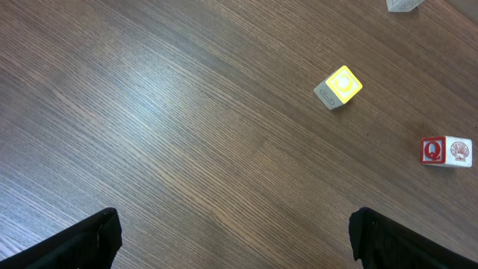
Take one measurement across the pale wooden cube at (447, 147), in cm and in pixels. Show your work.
True size ≈ 3.1 cm
Opposite edges: (447, 136), (447, 166)
Size in the image = 166 - 136 = 30 px
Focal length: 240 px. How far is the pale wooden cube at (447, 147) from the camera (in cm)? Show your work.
Distance from the camera = focal length · true size / size in the image = 240 · 3.1 / 30 = 24.8 cm
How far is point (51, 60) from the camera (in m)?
0.246
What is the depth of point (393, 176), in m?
0.270
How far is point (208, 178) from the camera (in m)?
0.248
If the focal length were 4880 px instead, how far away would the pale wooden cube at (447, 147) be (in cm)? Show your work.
Distance from the camera = focal length · true size / size in the image = 4880 · 3.1 / 30 = 504.3 cm
